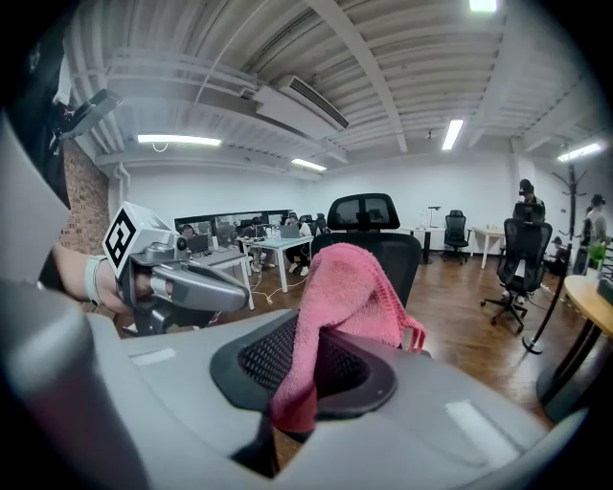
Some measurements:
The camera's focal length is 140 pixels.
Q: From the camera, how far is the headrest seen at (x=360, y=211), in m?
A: 0.653 m.
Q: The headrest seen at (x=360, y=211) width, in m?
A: 0.172 m.
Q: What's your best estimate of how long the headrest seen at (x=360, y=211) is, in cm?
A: 30.7 cm.
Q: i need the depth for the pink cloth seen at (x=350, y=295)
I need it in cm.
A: 9.5 cm.
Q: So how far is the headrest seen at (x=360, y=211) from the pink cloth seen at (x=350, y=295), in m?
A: 0.627 m.
